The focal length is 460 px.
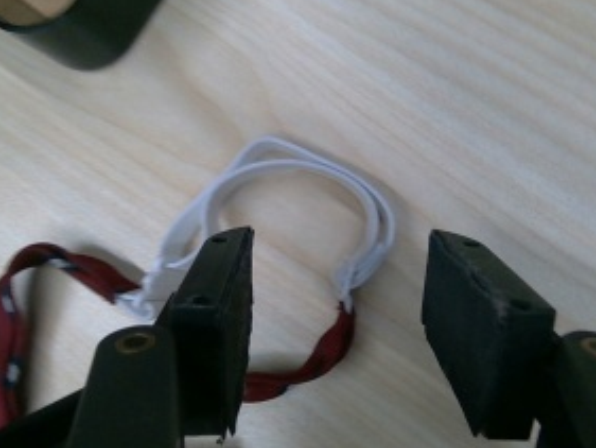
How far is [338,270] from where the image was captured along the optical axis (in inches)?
5.41

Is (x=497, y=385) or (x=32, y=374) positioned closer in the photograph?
(x=497, y=385)

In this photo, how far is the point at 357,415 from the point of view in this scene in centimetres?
13.3

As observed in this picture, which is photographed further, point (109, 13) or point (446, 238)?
point (109, 13)

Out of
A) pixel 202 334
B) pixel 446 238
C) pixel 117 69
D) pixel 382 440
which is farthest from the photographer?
pixel 117 69

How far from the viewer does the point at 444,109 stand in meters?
0.14

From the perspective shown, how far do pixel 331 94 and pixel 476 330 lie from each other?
0.09 m

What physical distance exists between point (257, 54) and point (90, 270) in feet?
0.28

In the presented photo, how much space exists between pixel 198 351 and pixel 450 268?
0.158ft

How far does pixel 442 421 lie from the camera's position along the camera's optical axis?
0.13 meters

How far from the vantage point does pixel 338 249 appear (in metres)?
0.14

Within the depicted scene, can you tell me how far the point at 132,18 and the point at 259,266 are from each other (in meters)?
0.09

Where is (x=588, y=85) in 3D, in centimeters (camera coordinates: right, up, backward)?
(8.3, 3.9, -13.2)

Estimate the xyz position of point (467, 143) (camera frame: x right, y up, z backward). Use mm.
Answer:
(50, 24, -135)

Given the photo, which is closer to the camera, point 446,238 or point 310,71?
point 446,238

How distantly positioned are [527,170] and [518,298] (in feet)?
0.25

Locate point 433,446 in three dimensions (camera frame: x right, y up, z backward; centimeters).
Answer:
(3.8, -6.3, -13.0)

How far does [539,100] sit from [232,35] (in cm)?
9.5

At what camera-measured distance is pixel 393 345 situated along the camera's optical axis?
0.439 ft

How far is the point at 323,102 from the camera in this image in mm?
142

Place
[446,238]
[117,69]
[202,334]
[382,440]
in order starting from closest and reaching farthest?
[202,334]
[446,238]
[382,440]
[117,69]

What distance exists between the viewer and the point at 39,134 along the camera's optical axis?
0.15 meters

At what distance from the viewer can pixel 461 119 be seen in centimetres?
13.6
